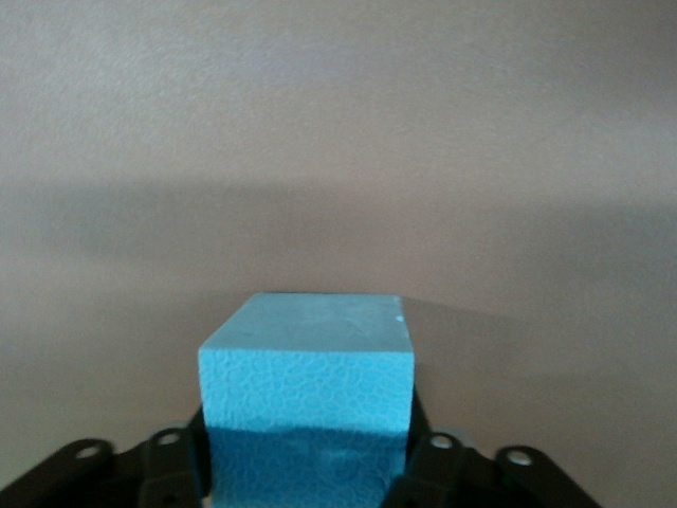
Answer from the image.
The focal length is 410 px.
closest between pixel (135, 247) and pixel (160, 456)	Pixel (160, 456).
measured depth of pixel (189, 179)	162 mm.
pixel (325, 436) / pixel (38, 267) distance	151 mm.
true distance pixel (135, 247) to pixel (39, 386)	93 mm.
